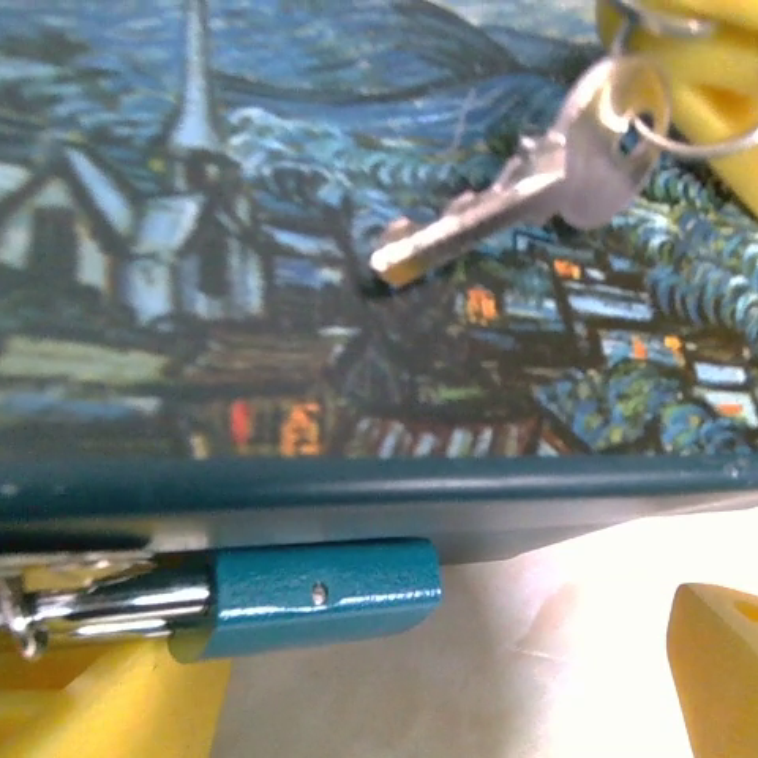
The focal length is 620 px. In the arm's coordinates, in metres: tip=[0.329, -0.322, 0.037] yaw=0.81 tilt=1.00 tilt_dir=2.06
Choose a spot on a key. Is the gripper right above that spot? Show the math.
Key: pixel (506, 196)
Spot straight below the gripper: (398, 623)
Gap right in the picture: about -0.023 m (as if seen from straight overhead; perspective puts the point's pixel right of the landing spot)
Gap up in the picture: about 0.025 m
Picture right, in the arm's axes = (cos(yaw), sin(yaw)) = (cos(0.81), sin(0.81)) = (0.689, 0.724)
Picture up, in the arm's axes = (-sin(yaw), cos(yaw)) = (-0.724, 0.689)
Move = gap right * picture right + gap up * picture up = -0.023 * (0.689, 0.724) + 0.025 * (-0.724, 0.689) = (-0.034, 0.001) m
Target = tip + move = (0.329, -0.322) + (-0.034, 0.001) = (0.295, -0.321) m
Length of the move = sqrt((-0.034)^2 + 0.001^2) = 0.034 m
Lined up (within 0.02 m)? 0.034 >= 0.02, so no
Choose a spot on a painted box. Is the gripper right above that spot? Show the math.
Painted box: pixel (427, 395)
Spot straight below the gripper: (398, 623)
Gap right in the picture: about -0.027 m (as if seen from straight overhead; perspective puts the point's pixel right of the landing spot)
Gap up in the picture: about 0.009 m
Picture right, in the arm's axes = (cos(yaw), sin(yaw)) = (cos(0.81), sin(0.81)) = (0.689, 0.724)
Picture up, in the arm's axes = (-sin(yaw), cos(yaw)) = (-0.724, 0.689)
Move = gap right * picture right + gap up * picture up = -0.027 * (0.689, 0.724) + 0.009 * (-0.724, 0.689) = (-0.025, -0.013) m
Target = tip + move = (0.329, -0.322) + (-0.025, -0.013) = (0.304, -0.335) m
Length of the move = sqrt((-0.025)^2 + (-0.013)^2) = 0.028 m
Lined up (within 0.02 m)? 0.028 >= 0.02, so no
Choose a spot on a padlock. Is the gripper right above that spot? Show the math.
Padlock: pixel (322, 592)
Spot straight below the gripper: (398, 623)
Gap right in the picture: about -0.026 m
Gap up in the picture: about -0.003 m
Picture right, in the arm's axes = (cos(yaw), sin(yaw)) = (cos(0.81), sin(0.81)) = (0.689, 0.724)
Picture up, in the arm's axes = (-sin(yaw), cos(yaw)) = (-0.724, 0.689)
Move = gap right * picture right + gap up * picture up = -0.026 * (0.689, 0.724) + (-0.003) * (-0.724, 0.689) = (-0.016, -0.021) m
Target = tip + move = (0.329, -0.322) + (-0.016, -0.021) = (0.313, -0.343) m
Length of the move = sqrt((-0.016)^2 + (-0.021)^2) = 0.026 m
Lined up (within 0.02 m)? 0.026 >= 0.02, so no
